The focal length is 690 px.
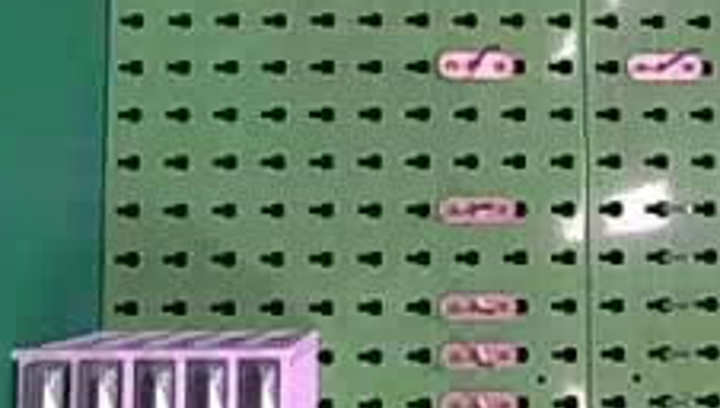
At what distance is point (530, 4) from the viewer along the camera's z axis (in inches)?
27.92

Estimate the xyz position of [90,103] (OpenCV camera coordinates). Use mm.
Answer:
(-260, -98, 704)

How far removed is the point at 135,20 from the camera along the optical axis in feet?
2.513

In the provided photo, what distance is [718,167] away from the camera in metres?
0.680

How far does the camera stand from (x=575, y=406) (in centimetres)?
70.3

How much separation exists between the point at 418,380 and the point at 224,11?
1.414 feet

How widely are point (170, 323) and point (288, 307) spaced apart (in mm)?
121

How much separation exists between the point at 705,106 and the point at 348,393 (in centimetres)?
47.4

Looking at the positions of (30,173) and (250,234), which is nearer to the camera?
(30,173)

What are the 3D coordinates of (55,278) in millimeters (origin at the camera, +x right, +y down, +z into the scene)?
(-268, 67, 641)

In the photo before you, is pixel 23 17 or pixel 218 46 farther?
pixel 218 46

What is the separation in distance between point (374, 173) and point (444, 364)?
8.17 inches

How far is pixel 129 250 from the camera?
2.384 feet

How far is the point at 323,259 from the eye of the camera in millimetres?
722

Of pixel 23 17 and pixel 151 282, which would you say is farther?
pixel 151 282

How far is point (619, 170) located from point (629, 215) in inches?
1.86

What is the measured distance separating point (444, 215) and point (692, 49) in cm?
31.5

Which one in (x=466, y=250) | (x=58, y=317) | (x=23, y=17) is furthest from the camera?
(x=466, y=250)

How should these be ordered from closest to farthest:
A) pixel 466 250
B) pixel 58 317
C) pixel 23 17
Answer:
pixel 23 17 → pixel 58 317 → pixel 466 250

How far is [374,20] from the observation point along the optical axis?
29.39 inches

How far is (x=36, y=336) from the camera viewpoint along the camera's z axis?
61.0 centimetres

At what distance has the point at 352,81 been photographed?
28.35 inches

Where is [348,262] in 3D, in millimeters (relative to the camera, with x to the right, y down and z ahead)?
(-10, 60, 707)
